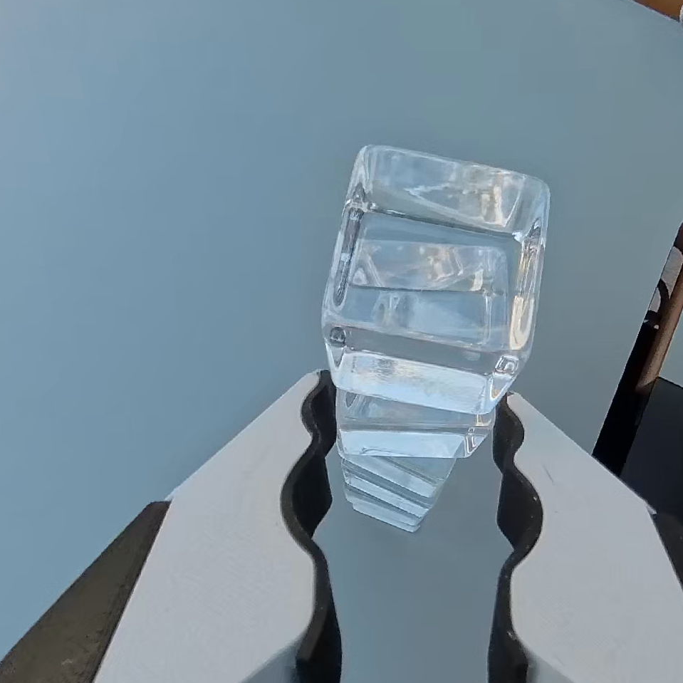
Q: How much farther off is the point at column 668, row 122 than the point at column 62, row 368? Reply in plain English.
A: Looks like 5.7 centimeters.
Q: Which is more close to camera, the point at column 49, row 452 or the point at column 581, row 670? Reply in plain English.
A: The point at column 581, row 670 is closer to the camera.
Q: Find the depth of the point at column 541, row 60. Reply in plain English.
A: The point at column 541, row 60 sits about 43.0 centimeters away.
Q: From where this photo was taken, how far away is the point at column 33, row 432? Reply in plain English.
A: 33.5 centimeters.
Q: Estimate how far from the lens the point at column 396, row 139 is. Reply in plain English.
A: Depth: 40.7 centimeters.
